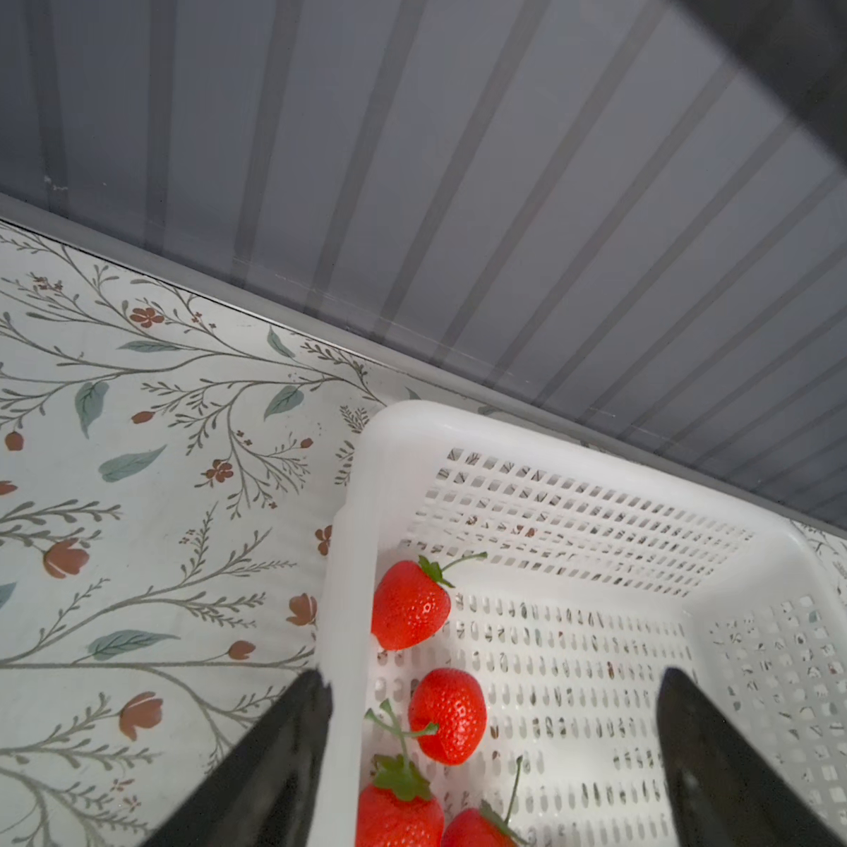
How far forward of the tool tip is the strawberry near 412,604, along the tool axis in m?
0.117 meters
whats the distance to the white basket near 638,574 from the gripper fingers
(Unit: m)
0.282 meters
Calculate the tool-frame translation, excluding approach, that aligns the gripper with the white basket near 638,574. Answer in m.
right: 0.110 meters, down: 0.163 meters
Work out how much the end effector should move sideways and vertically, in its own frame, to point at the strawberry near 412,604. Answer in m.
left: 0.040 meters, down: 0.101 meters
